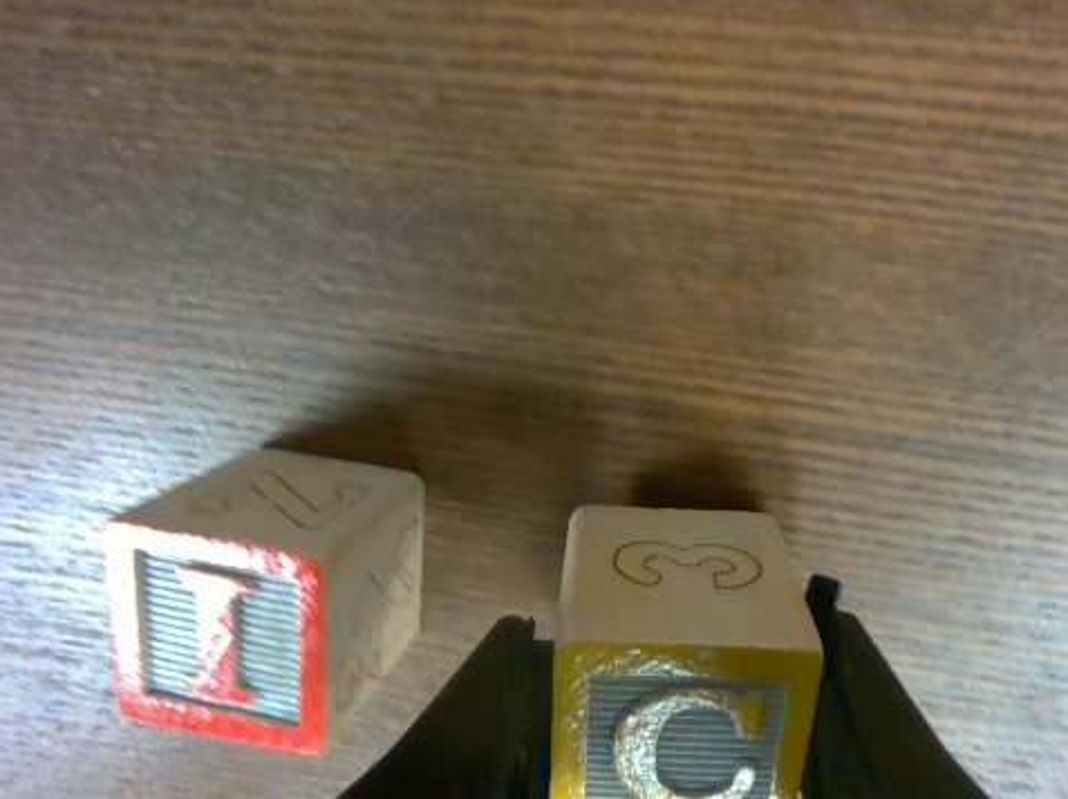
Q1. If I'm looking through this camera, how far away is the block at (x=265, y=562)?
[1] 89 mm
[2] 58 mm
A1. 1

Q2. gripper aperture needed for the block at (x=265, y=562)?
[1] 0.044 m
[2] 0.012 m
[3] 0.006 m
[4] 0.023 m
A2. 1

